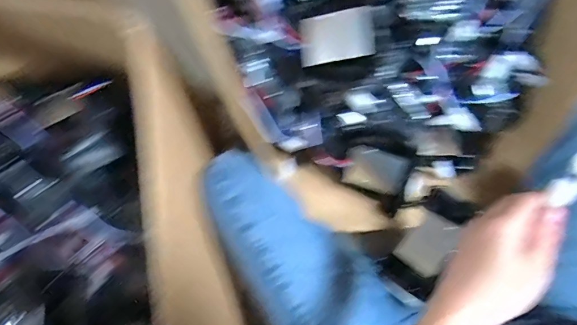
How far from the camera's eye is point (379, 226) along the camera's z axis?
556mm

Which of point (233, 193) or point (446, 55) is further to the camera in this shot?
point (446, 55)

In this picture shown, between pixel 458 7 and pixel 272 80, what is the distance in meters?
0.247

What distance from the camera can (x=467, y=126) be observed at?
0.496m

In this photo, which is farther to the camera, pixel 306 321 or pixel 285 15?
pixel 285 15

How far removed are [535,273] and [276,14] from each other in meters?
0.422

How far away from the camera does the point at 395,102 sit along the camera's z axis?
1.755ft

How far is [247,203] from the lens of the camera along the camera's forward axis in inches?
16.26

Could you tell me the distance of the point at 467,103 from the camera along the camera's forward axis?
1.679 ft

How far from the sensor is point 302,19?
498 mm

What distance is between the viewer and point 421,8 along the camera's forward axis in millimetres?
481

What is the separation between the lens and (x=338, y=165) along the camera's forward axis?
1.837 ft

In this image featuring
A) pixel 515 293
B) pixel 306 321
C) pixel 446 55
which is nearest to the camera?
pixel 515 293

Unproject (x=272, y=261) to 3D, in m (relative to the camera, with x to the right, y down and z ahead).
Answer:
(-0.017, 0.106, 0.409)

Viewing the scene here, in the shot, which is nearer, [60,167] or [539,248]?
[539,248]

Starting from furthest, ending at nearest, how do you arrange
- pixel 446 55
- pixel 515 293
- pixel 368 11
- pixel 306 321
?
1. pixel 446 55
2. pixel 368 11
3. pixel 306 321
4. pixel 515 293

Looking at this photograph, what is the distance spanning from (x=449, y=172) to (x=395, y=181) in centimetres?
12.0

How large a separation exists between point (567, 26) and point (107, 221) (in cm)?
127.8

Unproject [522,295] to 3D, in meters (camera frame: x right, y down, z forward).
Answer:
(0.154, 0.087, 0.252)

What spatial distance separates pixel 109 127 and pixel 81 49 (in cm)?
10.7

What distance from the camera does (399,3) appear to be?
0.485 meters

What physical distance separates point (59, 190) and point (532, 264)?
1.606 feet

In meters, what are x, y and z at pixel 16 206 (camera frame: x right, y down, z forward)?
(-0.314, 0.051, 0.433)
